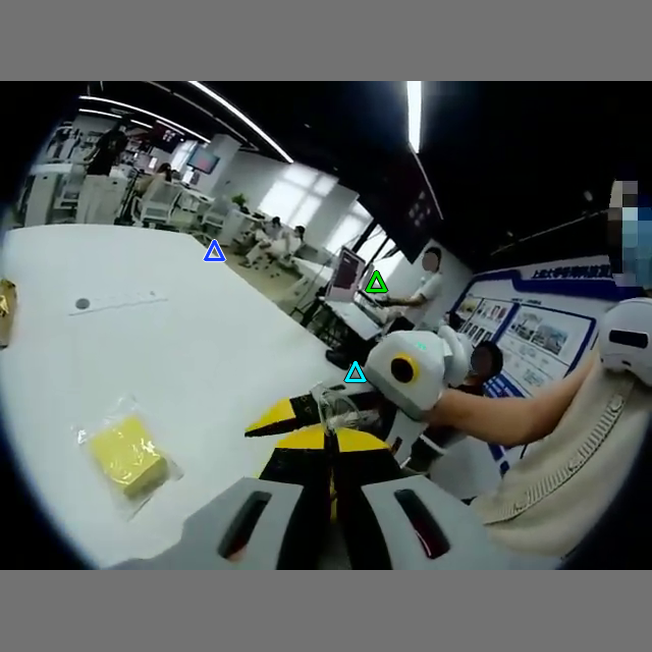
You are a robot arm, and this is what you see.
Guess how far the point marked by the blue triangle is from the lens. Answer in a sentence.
Its depth is about 324.2 cm.

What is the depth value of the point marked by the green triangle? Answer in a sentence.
That's 454.7 cm.

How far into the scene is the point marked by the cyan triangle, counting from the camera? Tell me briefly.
Looks like 77.6 cm.

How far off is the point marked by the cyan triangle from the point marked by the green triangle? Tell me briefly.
About 404.2 cm apart.

